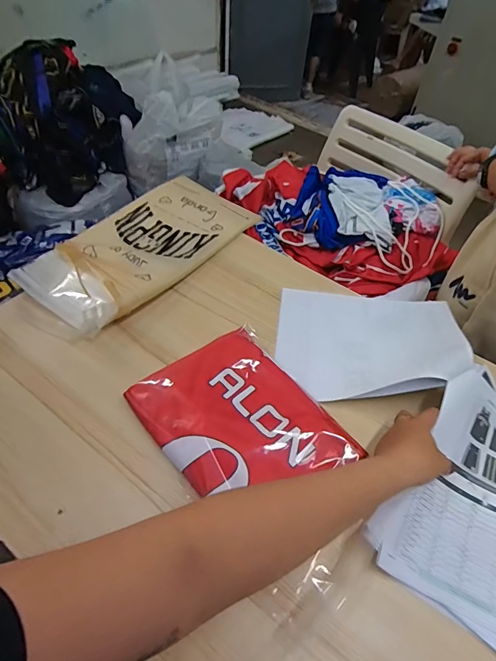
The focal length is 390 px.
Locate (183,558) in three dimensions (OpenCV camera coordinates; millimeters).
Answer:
(-45, 159, 269)

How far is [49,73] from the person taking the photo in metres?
1.595

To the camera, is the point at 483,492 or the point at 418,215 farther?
the point at 418,215

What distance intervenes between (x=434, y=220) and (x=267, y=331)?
515mm

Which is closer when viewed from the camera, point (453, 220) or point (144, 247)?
point (144, 247)

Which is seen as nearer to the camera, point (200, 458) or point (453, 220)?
point (200, 458)

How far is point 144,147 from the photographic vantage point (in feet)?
5.782

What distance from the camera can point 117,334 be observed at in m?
0.618

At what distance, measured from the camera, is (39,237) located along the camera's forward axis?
1.631 metres

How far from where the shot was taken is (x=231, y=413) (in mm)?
509

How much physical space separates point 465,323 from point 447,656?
0.535 metres

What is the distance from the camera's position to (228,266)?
72.5 centimetres

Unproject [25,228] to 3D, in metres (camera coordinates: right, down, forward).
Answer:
(-0.924, -0.423, 1.658)

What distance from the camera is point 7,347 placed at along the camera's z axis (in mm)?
629

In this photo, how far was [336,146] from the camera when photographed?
41.10 inches

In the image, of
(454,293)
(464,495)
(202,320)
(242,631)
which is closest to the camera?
(242,631)

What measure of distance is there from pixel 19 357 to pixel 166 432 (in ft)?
0.955

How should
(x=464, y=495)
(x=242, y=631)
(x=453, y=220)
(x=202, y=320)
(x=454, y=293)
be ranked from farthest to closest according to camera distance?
(x=453, y=220) → (x=454, y=293) → (x=202, y=320) → (x=464, y=495) → (x=242, y=631)

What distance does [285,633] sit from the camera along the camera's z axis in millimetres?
381

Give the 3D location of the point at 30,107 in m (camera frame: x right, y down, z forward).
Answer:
(-0.861, -0.887, 1.589)

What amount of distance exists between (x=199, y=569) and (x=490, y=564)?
35.2 centimetres

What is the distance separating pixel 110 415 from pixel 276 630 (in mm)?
320

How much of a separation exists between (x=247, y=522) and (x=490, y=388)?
0.401 metres
